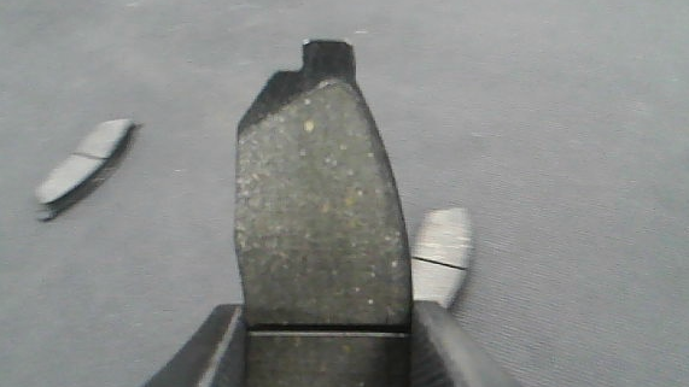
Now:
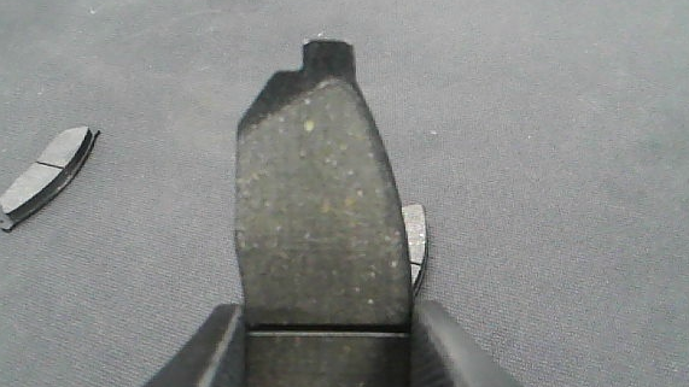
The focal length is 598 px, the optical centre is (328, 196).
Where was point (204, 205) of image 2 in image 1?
hidden
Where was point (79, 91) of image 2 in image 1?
[118, 83]
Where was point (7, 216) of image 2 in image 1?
[46, 206]
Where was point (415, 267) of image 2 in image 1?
[457, 271]
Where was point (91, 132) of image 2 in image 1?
[129, 124]
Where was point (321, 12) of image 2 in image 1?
[361, 10]
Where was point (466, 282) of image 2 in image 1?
[509, 289]
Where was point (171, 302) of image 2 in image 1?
[208, 297]
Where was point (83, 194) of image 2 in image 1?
[122, 186]
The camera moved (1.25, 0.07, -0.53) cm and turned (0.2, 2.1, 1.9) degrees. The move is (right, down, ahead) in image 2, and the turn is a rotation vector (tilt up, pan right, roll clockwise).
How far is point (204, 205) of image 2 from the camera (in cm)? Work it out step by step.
Same point in image 1: hidden, so can't triangulate
Depth ≈ 45.8 cm
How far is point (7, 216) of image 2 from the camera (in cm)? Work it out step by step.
Same point in image 1: (46, 206)
Lens distortion: small
With the camera's turn undone = (46, 206) rotated by (-0.2, -2.1, -1.9) degrees = (19, 218)
Shift in x = 19 - 7 = 12 px
Pixels from centre = 19 - 328 = -309 px
Depth = (focal length × move right - pixels from centre × move ahead) / shift = (598 × 1.25 - (-309) × (-0.53)) / 12 = (747.5 - 163.77) / 12 = 583.73 / 12 = 48.6 cm
